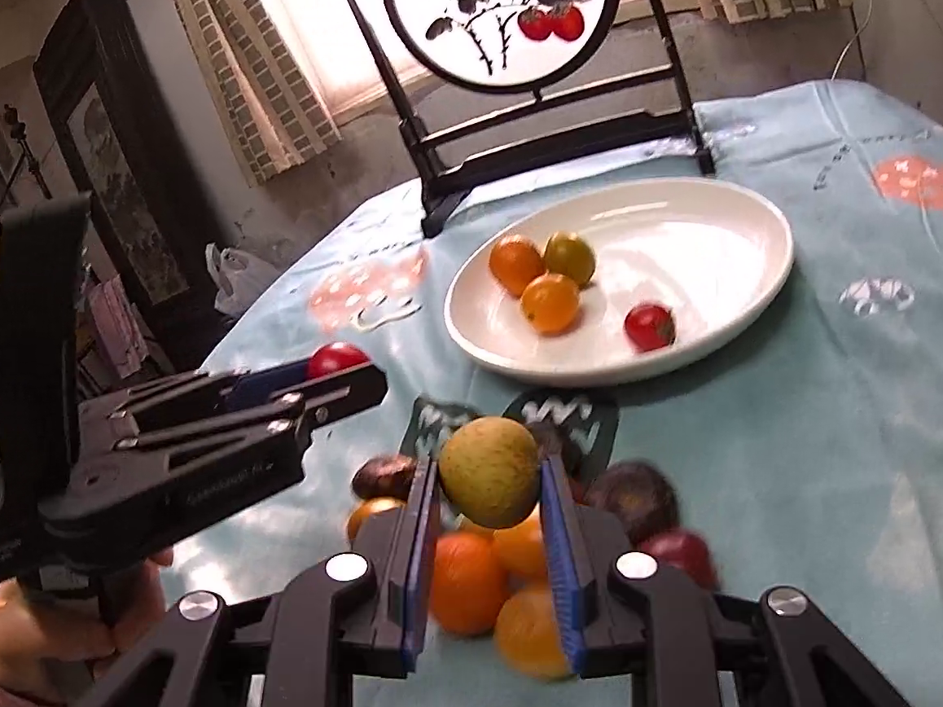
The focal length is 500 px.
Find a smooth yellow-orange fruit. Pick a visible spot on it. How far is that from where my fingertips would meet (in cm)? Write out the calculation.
Where the fingertips would meet: pixel (497, 483), depth ≈ 12.9 cm
Smooth yellow-orange fruit: pixel (550, 300), depth ≈ 32.5 cm
Forward = object depth - fingertip depth = 32.5 - 12.9 = 19.6 cm
Right of the fingertips ≈ 3.6 cm
Down from the fingertips ≈ -6.5 cm
Distance = sqrt(forward^2 + right^2 + down^2) = sqrt(19.6^2 + 3.6^2 + (-6.5)^2) = 21.0 cm
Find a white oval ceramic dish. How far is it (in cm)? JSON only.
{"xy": [691, 245], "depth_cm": 36.4}
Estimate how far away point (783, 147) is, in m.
0.44
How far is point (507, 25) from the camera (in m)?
0.50
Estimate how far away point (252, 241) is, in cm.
157.5
